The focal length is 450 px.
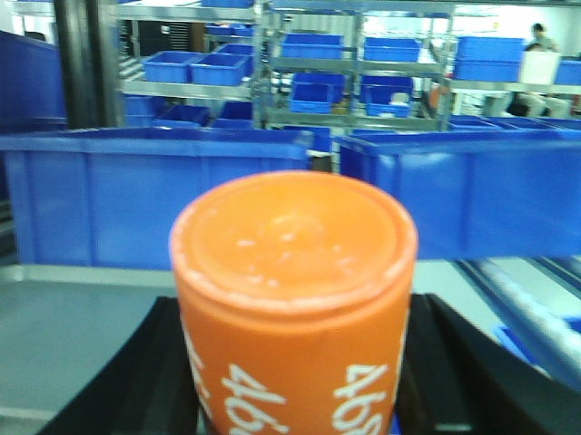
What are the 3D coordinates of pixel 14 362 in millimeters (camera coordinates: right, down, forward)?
(-221, 129, 362)

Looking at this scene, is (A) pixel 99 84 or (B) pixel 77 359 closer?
(B) pixel 77 359

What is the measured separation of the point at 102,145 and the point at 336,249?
0.48 metres

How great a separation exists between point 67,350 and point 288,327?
382 mm

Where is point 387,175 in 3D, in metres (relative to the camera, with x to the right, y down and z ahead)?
(0.131, -0.037, 0.605)

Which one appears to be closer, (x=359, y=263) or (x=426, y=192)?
(x=359, y=263)

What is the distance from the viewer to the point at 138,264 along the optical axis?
54.2 cm

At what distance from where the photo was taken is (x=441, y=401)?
0.258 ft

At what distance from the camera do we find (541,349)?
1.494 ft

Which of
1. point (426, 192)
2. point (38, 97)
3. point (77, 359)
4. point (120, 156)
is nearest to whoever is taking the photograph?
point (77, 359)

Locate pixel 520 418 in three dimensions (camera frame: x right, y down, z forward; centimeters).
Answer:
(3.3, 3.1, 6.5)

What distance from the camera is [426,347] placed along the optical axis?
0.297 ft

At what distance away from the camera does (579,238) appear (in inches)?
24.69

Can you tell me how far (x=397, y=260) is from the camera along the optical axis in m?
0.08

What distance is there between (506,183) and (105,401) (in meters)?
0.62

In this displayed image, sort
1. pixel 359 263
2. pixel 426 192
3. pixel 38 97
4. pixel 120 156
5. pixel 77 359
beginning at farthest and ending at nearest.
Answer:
pixel 38 97
pixel 426 192
pixel 120 156
pixel 77 359
pixel 359 263

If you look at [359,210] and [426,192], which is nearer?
[359,210]

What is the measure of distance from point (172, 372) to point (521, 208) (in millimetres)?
631

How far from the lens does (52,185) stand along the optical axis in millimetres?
526

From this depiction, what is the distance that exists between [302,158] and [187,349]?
0.42 metres

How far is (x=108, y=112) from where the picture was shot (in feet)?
3.00

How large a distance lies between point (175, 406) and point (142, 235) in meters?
0.48

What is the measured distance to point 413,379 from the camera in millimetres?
85
